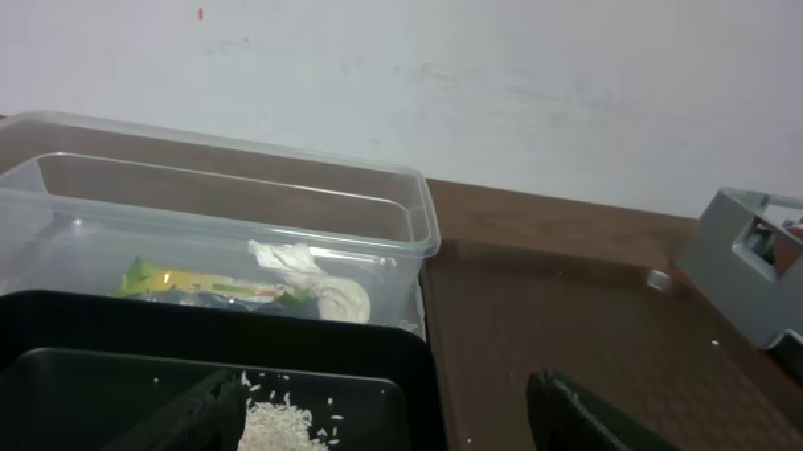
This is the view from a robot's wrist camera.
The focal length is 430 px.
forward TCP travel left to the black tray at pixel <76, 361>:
0.135 m.
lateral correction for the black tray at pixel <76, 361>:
Left.
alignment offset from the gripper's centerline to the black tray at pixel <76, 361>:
0.193 m to the left; 0.115 m down.
